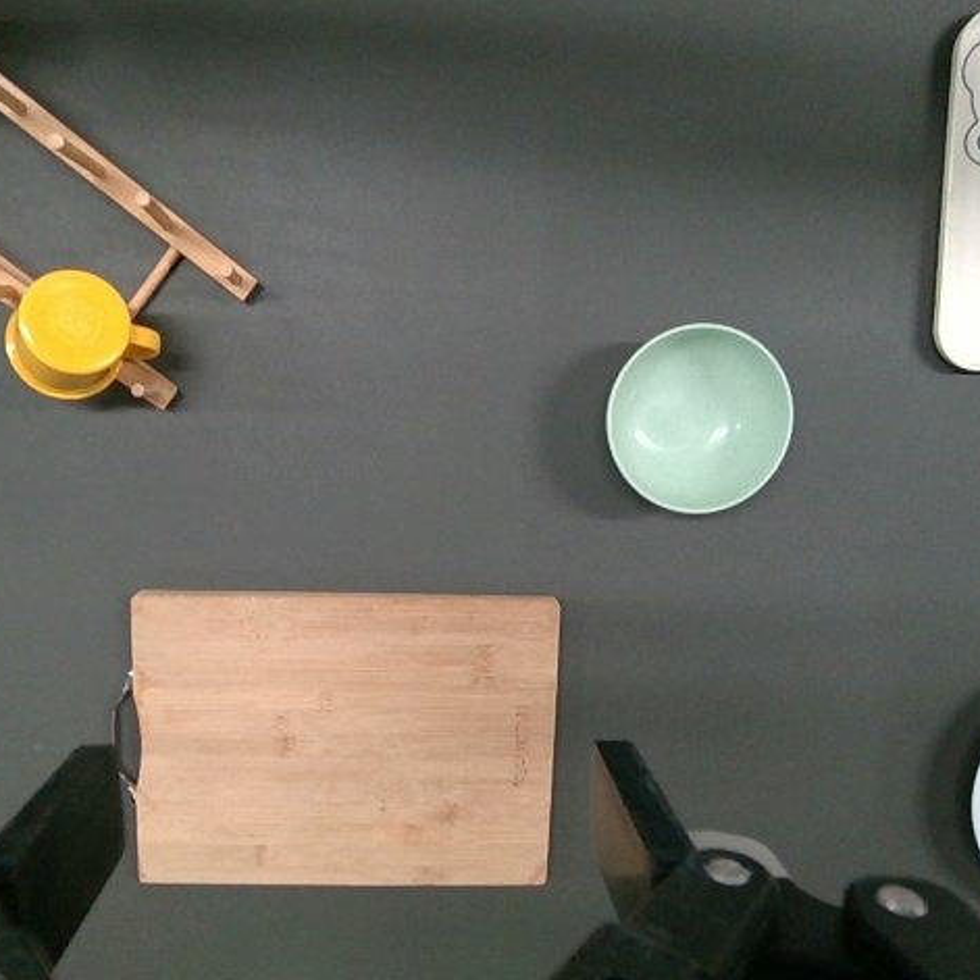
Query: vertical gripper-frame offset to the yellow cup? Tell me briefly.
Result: Should be 12.9 centimeters up.
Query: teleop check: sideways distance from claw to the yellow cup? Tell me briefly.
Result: 19.9 centimeters to the left, approximately.
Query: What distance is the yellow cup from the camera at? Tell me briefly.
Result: Close to 50.0 centimeters.
